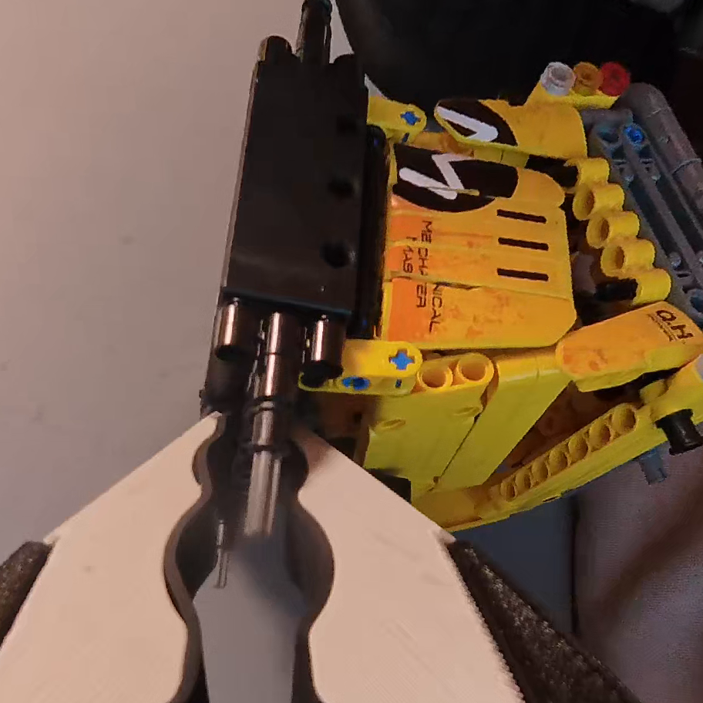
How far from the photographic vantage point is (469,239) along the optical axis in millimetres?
142

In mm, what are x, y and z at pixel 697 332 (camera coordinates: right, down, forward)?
(69, -1, 143)

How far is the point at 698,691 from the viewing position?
0.707 feet

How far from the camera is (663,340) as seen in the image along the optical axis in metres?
0.140

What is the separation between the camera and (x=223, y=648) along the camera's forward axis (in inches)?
7.45

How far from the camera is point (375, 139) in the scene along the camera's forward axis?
14.7 centimetres

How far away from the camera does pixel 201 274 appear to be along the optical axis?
232 mm

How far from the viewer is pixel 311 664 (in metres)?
0.070

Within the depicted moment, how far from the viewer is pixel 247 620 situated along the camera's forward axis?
7.70 inches

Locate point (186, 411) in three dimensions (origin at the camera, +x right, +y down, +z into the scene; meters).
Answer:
(-0.059, 0.022, 0.212)

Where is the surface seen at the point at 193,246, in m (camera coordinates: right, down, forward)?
(-0.060, -0.035, 0.234)

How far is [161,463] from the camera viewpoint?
11.0 cm
